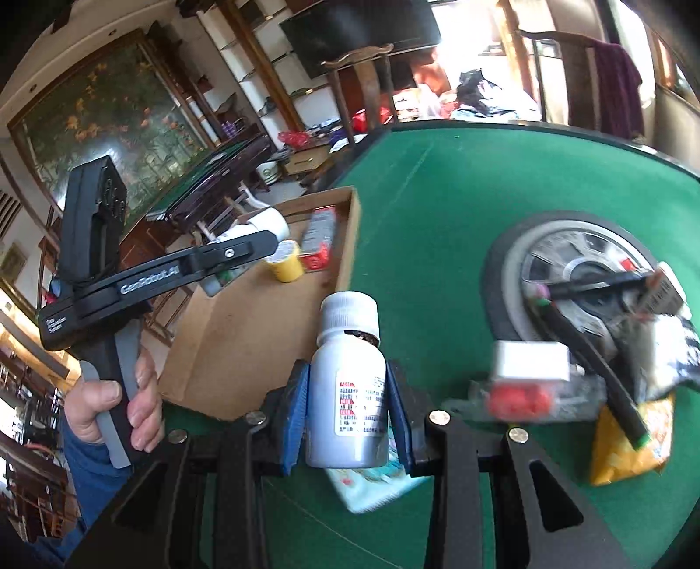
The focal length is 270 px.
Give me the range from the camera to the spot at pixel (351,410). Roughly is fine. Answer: 4 in
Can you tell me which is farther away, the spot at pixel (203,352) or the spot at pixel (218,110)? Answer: the spot at pixel (218,110)
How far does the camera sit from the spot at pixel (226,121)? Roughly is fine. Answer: 99 in
